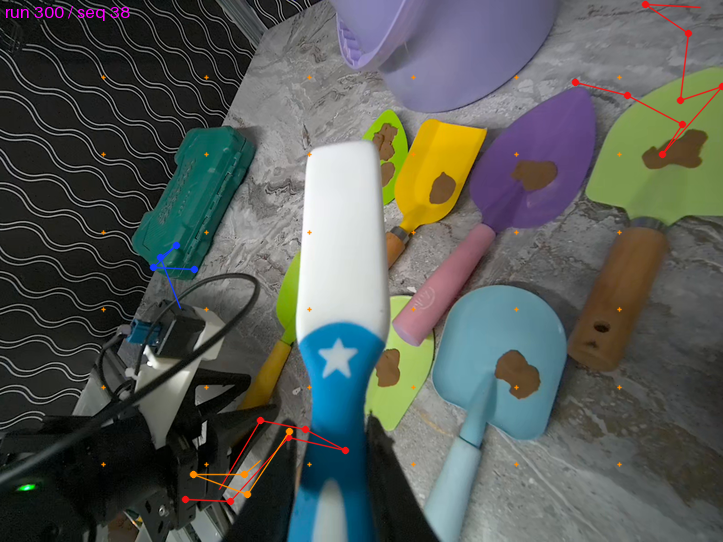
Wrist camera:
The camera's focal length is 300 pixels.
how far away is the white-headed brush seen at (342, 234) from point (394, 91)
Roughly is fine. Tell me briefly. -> Somewhere around 26 cm.
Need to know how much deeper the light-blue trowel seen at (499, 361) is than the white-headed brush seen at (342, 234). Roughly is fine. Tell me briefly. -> by 10 cm
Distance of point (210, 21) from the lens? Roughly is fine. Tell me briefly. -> 62 cm.
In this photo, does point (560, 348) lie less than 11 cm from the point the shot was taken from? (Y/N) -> N
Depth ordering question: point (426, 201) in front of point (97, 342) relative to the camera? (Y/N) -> Y
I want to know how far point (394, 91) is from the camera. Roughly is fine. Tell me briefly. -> 32 cm or so.
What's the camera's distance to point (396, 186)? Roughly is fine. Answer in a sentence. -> I'd estimate 30 cm.
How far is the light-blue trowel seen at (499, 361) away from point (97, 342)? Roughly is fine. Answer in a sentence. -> My estimate is 69 cm.
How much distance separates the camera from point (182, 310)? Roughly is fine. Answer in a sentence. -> Its depth is about 21 cm.
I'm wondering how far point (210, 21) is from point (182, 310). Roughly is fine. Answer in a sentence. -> It's about 70 cm.
